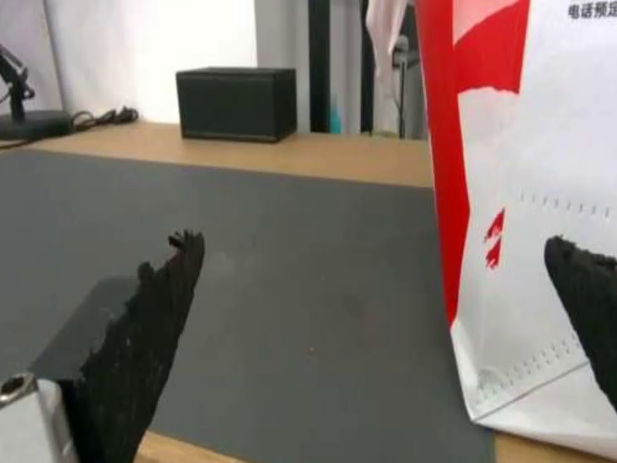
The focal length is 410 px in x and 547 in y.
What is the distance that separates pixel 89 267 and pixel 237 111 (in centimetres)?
40.4

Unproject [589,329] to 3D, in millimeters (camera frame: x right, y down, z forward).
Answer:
(74, 19, 100)

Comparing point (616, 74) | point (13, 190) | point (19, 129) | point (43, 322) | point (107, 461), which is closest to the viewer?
point (107, 461)

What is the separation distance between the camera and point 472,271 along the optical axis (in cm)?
20.8

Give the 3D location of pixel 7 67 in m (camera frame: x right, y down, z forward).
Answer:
(-0.604, -0.247, 0.866)

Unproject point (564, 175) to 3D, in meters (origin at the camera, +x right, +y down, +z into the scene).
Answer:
(0.117, -0.019, 0.176)

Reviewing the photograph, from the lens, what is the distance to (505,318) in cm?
20.2

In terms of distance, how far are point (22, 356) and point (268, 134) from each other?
0.511 metres

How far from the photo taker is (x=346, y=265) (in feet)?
1.270

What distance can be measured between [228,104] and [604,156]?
0.689 meters

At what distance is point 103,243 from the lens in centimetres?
47.7

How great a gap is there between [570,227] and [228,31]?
0.814 m

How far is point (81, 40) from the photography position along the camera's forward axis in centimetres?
100.5

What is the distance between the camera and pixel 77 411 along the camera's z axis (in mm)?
78

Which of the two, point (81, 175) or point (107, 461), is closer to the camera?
point (107, 461)

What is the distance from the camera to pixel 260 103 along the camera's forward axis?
2.484ft

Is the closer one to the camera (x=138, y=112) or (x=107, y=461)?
(x=107, y=461)

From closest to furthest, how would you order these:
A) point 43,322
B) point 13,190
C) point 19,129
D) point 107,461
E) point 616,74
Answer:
point 107,461, point 616,74, point 43,322, point 13,190, point 19,129

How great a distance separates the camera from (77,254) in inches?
17.99

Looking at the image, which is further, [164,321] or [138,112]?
[138,112]

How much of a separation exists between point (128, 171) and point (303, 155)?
0.920 ft

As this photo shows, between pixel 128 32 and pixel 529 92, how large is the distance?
0.970 meters

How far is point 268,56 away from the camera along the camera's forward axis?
0.917 m
